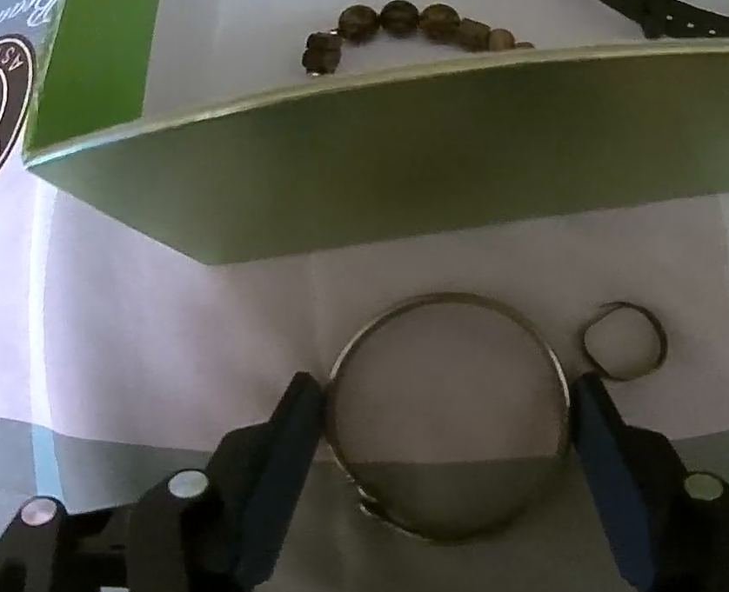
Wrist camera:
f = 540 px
**Based on this photo, what's the distance between the green box at (531, 147) and pixel (709, 311)?**
7.2 cm.

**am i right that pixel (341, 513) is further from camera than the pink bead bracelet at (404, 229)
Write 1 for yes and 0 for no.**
Pink bead bracelet not visible.

